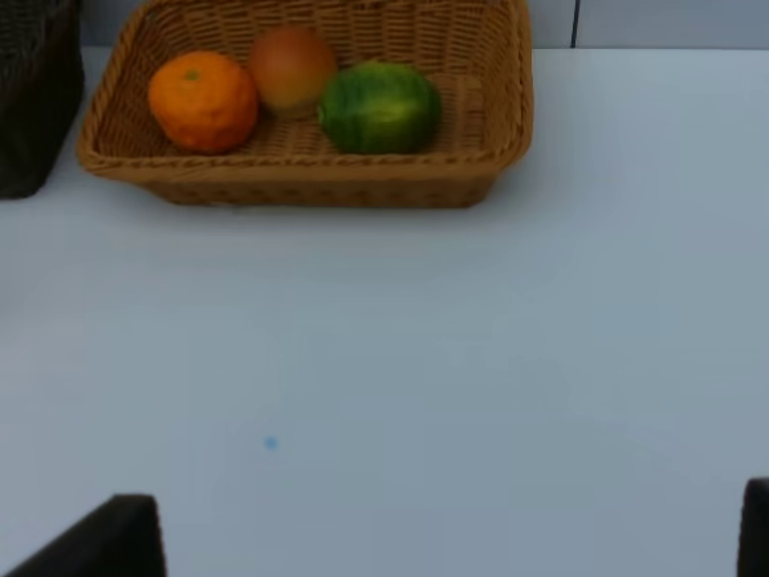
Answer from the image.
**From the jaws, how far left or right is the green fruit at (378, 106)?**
Maybe 3.2 cm left.

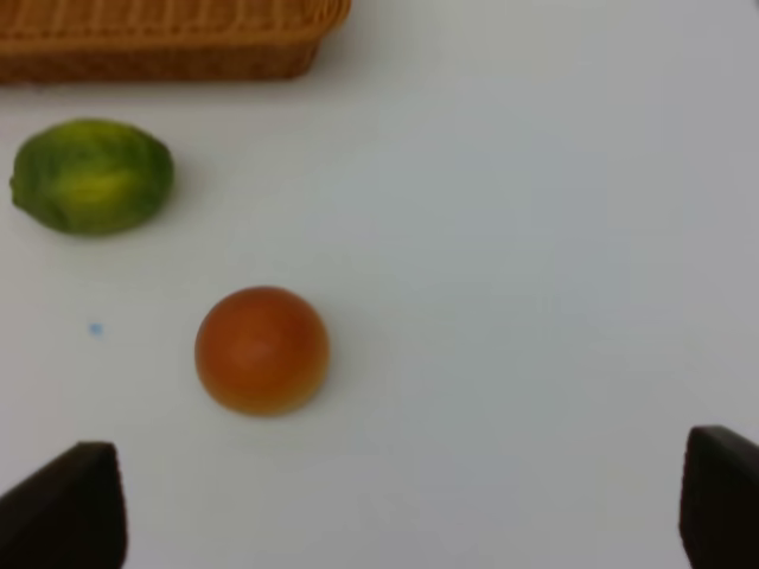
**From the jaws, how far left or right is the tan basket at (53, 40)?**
Maybe 18.7 cm left.

